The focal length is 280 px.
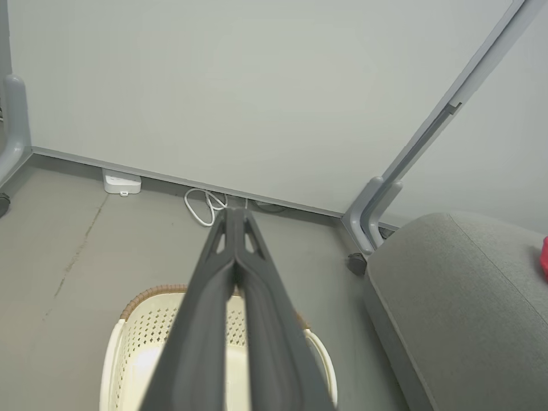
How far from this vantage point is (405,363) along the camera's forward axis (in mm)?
571

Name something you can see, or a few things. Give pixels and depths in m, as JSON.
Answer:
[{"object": "basket", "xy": [144, 330], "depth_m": 0.434}]

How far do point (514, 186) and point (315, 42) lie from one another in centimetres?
87.9

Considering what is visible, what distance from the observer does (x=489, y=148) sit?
87.7cm

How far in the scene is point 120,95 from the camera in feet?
1.882

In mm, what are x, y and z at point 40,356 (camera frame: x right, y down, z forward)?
(-365, 240, 395)

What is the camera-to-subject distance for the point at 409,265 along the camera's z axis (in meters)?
0.611

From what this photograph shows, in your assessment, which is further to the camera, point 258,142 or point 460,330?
point 258,142

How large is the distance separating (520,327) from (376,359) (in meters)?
0.329

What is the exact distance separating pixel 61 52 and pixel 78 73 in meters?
0.047

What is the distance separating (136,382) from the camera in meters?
0.420

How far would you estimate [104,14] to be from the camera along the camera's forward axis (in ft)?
1.550

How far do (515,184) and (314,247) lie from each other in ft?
2.378

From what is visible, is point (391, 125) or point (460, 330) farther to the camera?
point (391, 125)

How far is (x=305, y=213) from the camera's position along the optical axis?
1018 mm

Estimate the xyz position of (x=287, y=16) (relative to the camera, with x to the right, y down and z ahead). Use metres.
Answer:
(0.028, -0.377, 0.546)

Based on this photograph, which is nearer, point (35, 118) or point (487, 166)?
point (35, 118)

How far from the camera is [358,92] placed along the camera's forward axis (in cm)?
68.5
